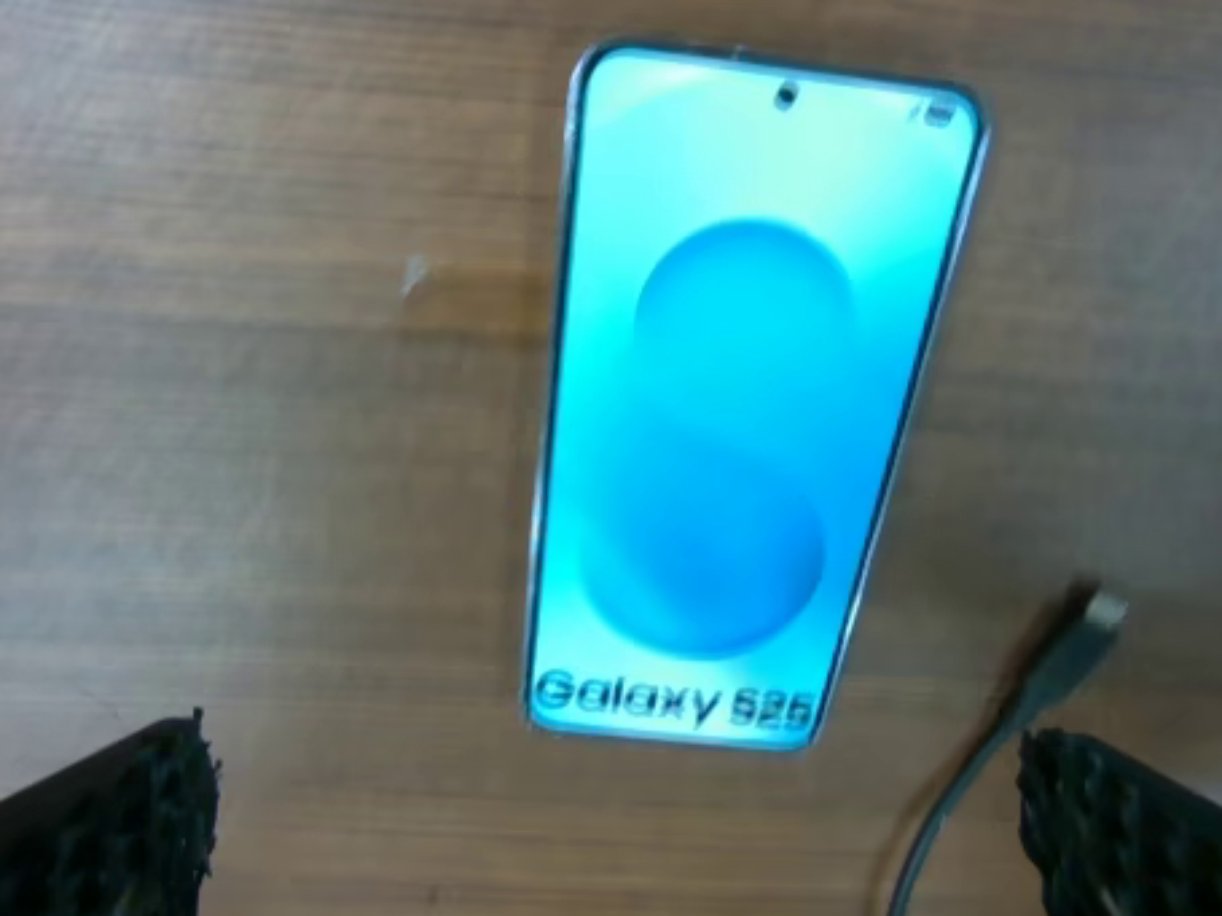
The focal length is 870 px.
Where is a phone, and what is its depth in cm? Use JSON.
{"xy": [769, 178], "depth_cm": 15.3}
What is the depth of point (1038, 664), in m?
0.210
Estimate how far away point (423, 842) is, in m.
0.229
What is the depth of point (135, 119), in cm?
15.2
